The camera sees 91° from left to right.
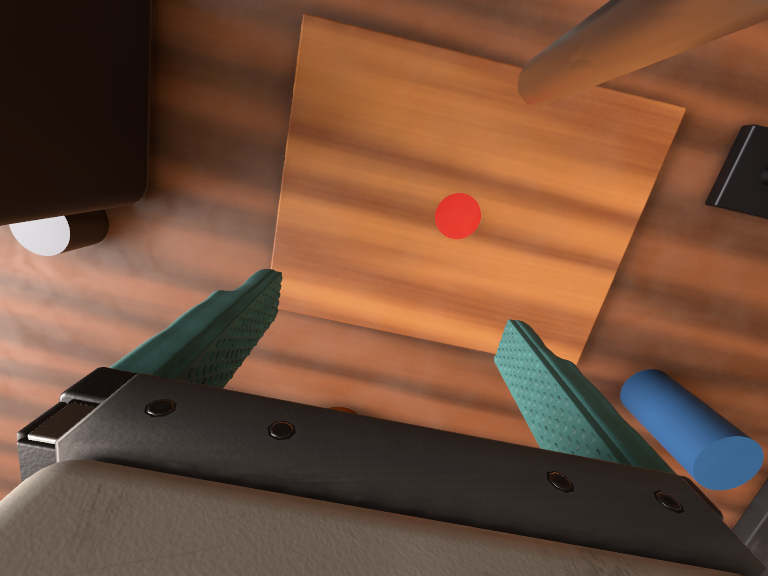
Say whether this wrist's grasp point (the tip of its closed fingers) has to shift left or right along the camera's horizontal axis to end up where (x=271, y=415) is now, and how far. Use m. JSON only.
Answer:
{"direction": "left", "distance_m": 0.024}

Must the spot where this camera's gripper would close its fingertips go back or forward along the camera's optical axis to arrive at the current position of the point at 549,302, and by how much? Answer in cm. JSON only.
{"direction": "forward", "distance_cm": 13.2}

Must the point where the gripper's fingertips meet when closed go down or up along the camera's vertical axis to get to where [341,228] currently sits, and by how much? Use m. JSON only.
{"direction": "up", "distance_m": 0.062}

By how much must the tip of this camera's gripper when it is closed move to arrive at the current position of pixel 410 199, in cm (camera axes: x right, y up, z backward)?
(1.7, 8.4, -10.8)

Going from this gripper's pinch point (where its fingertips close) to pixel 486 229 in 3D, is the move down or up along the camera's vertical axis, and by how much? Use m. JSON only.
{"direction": "up", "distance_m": 0.061}

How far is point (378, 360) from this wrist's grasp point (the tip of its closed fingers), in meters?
0.172

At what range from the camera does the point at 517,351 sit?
164mm

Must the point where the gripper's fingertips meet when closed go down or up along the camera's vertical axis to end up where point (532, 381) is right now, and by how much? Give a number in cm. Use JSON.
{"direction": "down", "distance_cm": 2.2}

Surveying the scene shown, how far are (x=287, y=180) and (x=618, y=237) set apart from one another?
0.264 meters

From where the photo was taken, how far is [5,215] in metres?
0.187

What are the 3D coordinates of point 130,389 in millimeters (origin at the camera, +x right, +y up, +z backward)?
(-45, -18, -67)

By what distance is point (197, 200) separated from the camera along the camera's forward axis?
1.003 ft

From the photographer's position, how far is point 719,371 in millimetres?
346

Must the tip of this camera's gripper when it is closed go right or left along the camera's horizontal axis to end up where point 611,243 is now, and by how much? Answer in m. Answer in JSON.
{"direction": "right", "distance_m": 0.178}

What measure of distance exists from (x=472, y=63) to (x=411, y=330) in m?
0.208

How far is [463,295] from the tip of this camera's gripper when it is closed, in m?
0.146

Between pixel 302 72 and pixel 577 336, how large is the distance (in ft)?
0.998

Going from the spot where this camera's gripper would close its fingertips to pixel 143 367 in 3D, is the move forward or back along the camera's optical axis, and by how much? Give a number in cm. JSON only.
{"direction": "back", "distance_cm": 9.6}

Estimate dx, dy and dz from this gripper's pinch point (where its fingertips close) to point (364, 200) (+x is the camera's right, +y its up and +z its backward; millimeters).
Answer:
(-19, 83, -109)

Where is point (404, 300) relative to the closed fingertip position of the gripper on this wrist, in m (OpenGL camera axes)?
(0.014, 0.004, -0.134)
